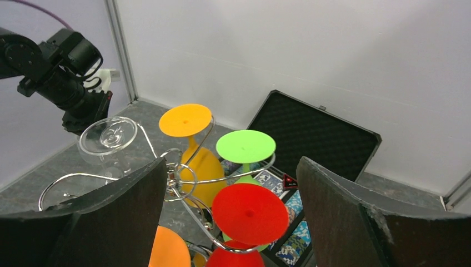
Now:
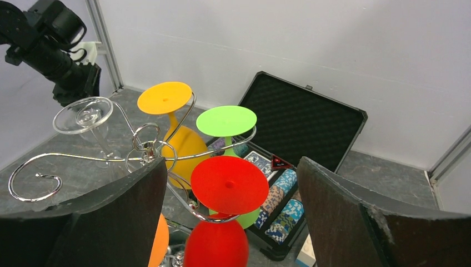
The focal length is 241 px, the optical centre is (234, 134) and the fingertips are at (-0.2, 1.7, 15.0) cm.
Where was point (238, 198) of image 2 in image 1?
[258, 227]
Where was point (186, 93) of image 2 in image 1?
[206, 116]
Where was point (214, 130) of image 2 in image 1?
[234, 156]
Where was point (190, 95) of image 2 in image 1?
[210, 119]
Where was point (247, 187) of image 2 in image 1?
[268, 216]
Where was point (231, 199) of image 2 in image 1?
[251, 228]
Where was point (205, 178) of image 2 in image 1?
[226, 206]
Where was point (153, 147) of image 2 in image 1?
[175, 171]
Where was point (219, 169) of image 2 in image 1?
[240, 197]
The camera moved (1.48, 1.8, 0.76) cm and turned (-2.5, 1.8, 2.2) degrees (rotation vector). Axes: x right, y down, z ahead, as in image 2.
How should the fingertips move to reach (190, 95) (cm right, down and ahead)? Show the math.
In image 1: (210, 119)
Lens distortion: small
Corrected for the turn = (210, 119) rotated by (2.5, -1.8, -2.2) degrees = (201, 109)
Parallax in y = 109 - 95 = 14 px
Pixels from centre = 109 - 134 = -25 px
Depth = (focal length * move down - pixels from centre * move ahead) / parallax = (241 * 1.8 - (-25) * 0.76) / 14 = (433.8 - (-19)) / 14 = 452.8 / 14 = 32.3 cm
Right of the camera = (x - centre x) * depth / focal length = (190 - 234) * 32.3 / 241 = -5.9 cm
Down from the camera = (y - centre y) * depth / focal length = (95 - 134) * 32.3 / 241 = -5.2 cm
Offset = (right, down, depth) - fingertips = (-5.9, -5.2, 32.3) - (-0.2, 1.7, 15.0) = (-5.7, -6.9, 17.3) cm
Between the fingers? no
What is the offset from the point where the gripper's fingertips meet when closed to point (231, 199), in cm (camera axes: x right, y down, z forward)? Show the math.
In image 1: (251, 228)
Lens distortion: small
Corrected for the turn = (251, 228) rotated by (2.5, -1.8, -2.2) degrees = (247, 215)
Parallax in x = 247 - 231 = 16 px
Pixels from centre = 247 - 234 = 13 px
Depth = (focal length * move right - pixels from centre * move ahead) / parallax = (241 * 1.48 - 13 * 0.76) / 16 = (356.68 - 9.88) / 16 = 346.8 / 16 = 21.7 cm
Right of the camera = (x - centre x) * depth / focal length = (231 - 234) * 21.7 / 241 = -0.3 cm
Down from the camera = (y - centre y) * depth / focal length = (199 - 134) * 21.7 / 241 = 5.9 cm
Offset = (right, down, depth) - fingertips = (-0.3, 5.9, 21.7) - (-0.2, 1.7, 15.0) = (-0.1, 4.2, 6.7) cm
Between the fingers? no
